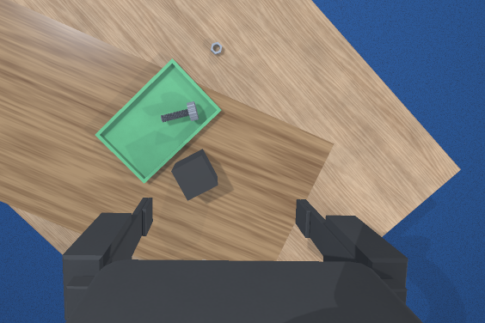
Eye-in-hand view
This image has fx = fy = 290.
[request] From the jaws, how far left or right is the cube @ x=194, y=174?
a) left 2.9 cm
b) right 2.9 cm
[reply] a) left 2.9 cm
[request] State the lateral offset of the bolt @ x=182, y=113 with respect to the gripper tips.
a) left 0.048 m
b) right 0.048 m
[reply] a) left 0.048 m
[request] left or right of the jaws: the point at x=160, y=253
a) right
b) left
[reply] b) left
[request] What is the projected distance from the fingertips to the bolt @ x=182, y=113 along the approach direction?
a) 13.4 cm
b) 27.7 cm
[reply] b) 27.7 cm
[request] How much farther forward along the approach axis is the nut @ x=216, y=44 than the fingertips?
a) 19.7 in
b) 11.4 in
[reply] b) 11.4 in
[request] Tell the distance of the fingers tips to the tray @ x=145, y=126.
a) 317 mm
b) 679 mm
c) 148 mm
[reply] a) 317 mm
